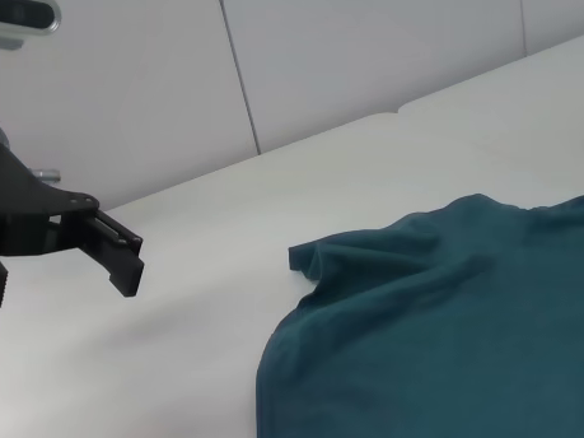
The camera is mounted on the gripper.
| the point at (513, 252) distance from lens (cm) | 60.6 |
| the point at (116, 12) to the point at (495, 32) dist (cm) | 50.9 |
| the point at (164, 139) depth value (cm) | 92.5 |
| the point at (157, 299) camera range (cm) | 69.3 |
